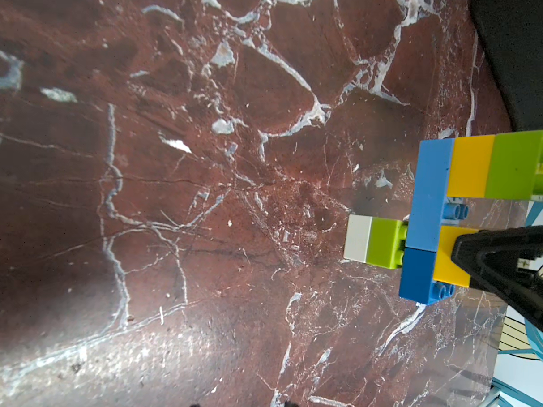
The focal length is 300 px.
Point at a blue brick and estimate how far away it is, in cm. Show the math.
Position in the image: (418, 289)
Opposite edges: (424, 304), (432, 252)
Span in pixels = √((432 − 424)² + (304 − 252)²) = 53 px
True span ≈ 3.2 cm
Distance from the camera = focal length × true span / span in pixels = 300 × 3.2 / 53 = 18.1 cm
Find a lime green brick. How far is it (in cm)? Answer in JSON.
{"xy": [525, 151], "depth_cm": 16.1}
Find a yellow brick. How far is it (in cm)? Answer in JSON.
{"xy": [472, 151], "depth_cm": 17.7}
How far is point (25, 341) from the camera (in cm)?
12.0
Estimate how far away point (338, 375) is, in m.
0.254
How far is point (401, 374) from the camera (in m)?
0.324
